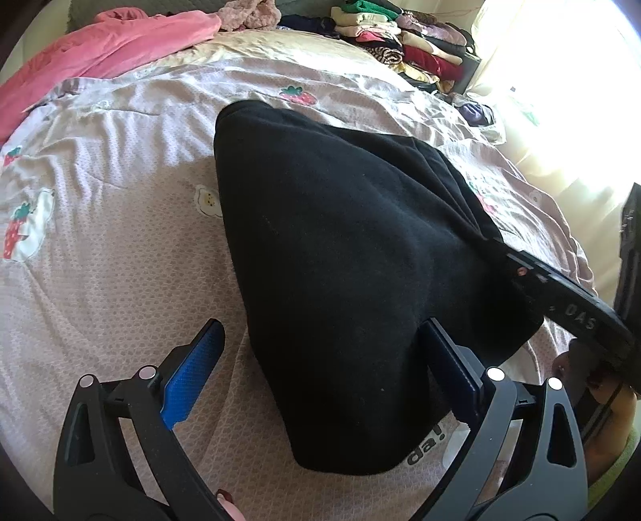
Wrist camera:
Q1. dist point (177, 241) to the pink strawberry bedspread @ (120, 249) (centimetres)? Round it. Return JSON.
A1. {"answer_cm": 4}

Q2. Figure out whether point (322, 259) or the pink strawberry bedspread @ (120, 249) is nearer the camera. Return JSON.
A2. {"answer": "point (322, 259)"}

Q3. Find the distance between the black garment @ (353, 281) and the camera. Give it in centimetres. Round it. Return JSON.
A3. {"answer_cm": 9}

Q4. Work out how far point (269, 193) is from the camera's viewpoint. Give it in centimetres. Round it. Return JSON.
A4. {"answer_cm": 11}

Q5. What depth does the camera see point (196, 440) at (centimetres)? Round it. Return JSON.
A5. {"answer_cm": 8}

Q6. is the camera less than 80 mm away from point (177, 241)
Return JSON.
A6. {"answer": false}

